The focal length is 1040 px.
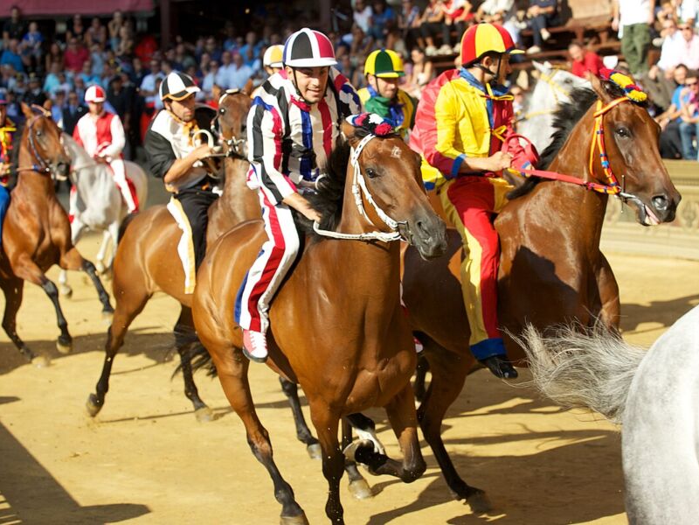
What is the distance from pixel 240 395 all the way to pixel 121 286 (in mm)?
2791

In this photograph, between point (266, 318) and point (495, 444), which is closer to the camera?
point (266, 318)

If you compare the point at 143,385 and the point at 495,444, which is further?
the point at 143,385

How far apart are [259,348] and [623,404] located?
246cm

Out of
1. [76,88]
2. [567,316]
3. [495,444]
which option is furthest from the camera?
[76,88]

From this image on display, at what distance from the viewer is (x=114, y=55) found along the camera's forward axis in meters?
27.3

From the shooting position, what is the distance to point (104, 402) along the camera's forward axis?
28.5 feet

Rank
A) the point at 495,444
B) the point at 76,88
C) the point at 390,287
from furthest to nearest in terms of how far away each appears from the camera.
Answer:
the point at 76,88, the point at 495,444, the point at 390,287

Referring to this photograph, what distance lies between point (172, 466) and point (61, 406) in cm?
216

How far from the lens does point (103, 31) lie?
2792 cm

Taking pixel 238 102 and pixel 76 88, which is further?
pixel 76 88

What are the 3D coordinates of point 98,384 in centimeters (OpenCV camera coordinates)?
(-206, 100, 848)

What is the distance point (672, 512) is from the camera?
3128 millimetres

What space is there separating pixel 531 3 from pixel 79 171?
1005 cm

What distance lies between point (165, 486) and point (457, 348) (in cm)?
210

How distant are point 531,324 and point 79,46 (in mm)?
23545

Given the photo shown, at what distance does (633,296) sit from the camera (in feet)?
40.2

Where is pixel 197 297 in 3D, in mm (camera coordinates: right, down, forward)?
(-948, 216, 6469)

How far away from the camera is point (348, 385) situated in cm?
528

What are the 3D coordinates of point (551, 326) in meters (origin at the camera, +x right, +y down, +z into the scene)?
(1.19, 0.38, 6.12)

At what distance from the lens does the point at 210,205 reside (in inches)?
330

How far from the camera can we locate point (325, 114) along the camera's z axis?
6010mm

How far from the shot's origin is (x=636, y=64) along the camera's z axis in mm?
17625
